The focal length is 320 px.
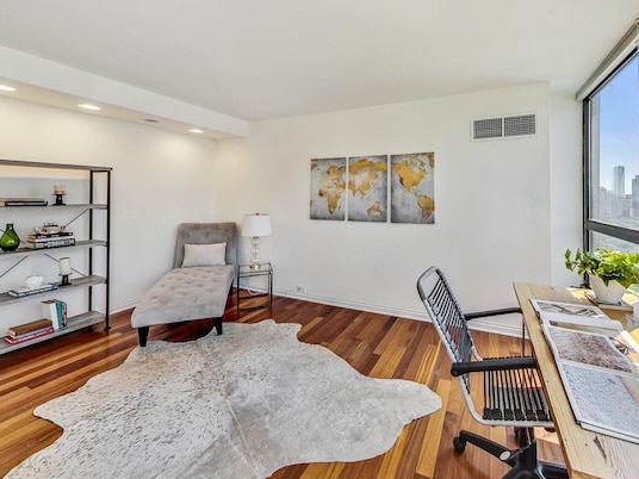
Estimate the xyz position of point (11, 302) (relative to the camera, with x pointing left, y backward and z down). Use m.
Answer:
(2.59, -2.87, 0.53)

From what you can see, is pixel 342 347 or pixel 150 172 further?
pixel 150 172

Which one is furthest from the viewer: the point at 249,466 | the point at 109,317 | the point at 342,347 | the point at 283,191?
the point at 283,191

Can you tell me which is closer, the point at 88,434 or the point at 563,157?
the point at 88,434

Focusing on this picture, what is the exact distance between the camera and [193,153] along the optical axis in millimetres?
4805

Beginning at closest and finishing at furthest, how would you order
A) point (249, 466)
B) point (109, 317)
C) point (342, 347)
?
point (249, 466)
point (342, 347)
point (109, 317)

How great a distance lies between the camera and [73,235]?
3.46 meters

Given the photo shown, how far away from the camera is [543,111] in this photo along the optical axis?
2906mm

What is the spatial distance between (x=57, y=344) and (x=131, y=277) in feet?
3.72

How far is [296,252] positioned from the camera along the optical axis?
4503mm

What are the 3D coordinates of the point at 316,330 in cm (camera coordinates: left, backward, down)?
(2, -344, 97)

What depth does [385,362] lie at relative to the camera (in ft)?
8.98

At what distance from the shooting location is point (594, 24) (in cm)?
194

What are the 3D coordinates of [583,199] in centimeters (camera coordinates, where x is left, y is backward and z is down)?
(-269, -311, -41)

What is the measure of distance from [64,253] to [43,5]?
248 cm

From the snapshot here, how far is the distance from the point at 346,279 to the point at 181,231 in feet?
7.83

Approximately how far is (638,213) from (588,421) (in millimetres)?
2145

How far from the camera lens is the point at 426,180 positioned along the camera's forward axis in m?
3.50

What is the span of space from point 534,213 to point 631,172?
82cm

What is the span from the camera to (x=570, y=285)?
337cm

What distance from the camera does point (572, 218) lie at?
319 cm

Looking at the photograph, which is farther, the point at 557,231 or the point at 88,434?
the point at 557,231

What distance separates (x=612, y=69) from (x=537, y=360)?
8.59ft
